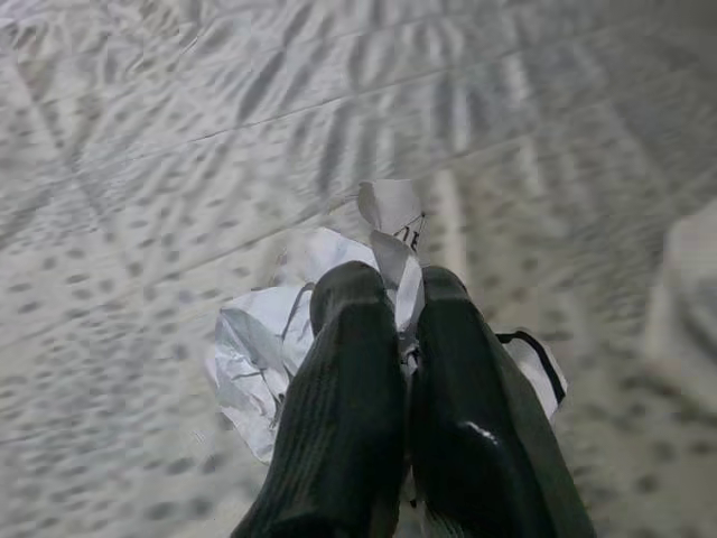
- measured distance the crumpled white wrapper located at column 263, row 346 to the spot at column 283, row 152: 0.168 m
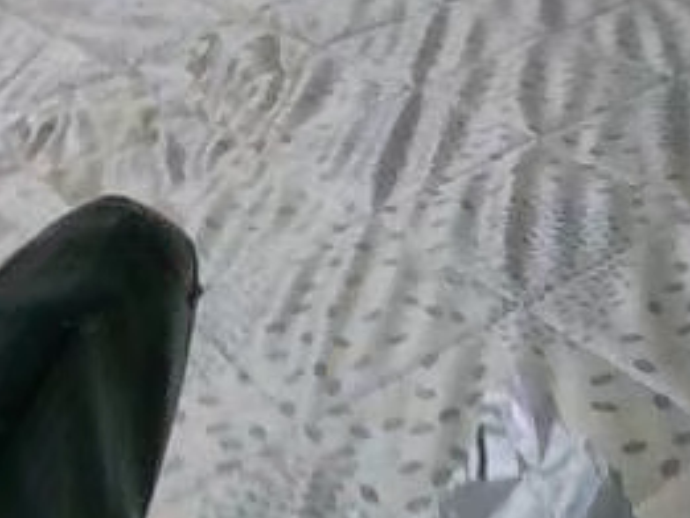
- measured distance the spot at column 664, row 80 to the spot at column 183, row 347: 0.508 m
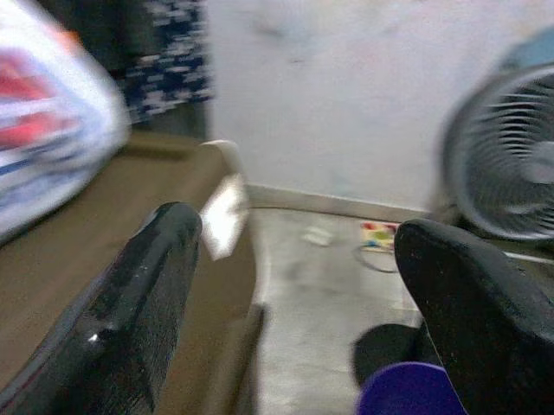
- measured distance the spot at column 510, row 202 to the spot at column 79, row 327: 0.625 m
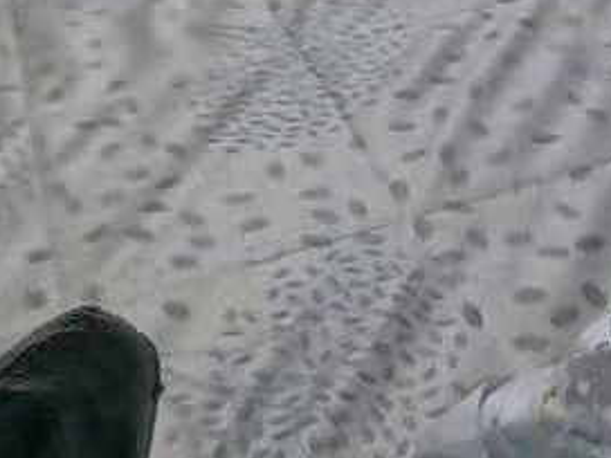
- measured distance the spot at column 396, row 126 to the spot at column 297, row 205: 0.048 m
